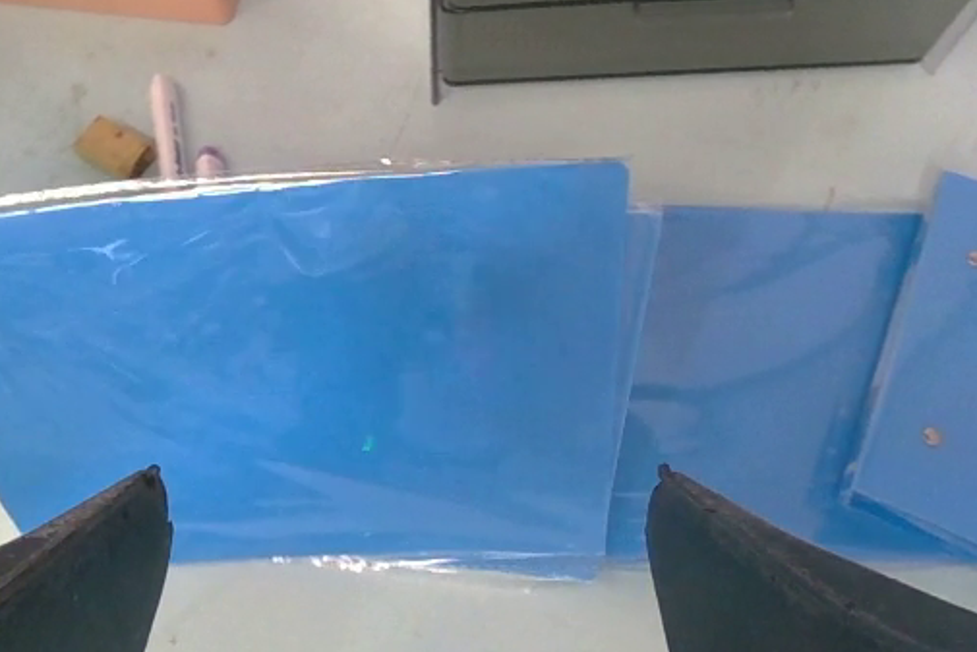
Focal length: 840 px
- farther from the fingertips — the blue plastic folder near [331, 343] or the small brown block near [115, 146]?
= small brown block
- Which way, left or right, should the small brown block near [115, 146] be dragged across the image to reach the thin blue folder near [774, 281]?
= right
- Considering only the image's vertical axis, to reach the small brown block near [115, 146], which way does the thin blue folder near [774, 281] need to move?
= up
